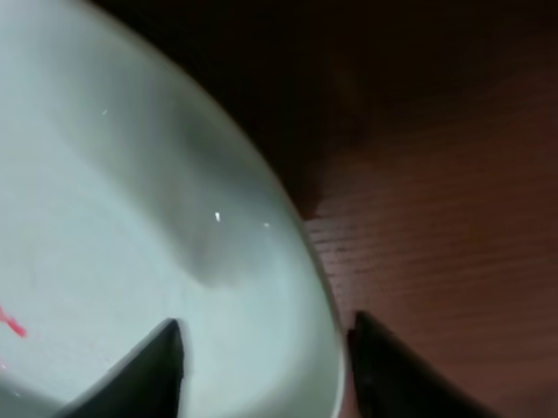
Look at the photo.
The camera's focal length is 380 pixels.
Question: From the camera's point of view, which is nearer: point [102, 235] or point [26, 51]?
Answer: Point [26, 51]

Question: Of point [441, 323] and point [166, 146], which has the smaller depth?
Answer: Point [166, 146]

Question: How far into the scene is the blurred mint plate near [63, 232], counting from the camera?
Answer: 5.2 in

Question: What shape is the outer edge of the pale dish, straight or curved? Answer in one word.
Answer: Curved

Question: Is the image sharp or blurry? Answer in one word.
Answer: Blurry

Question: What's the depth to point [480, 77]?
Answer: 4.6 in

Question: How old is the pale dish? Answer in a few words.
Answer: Can't tell from the photo

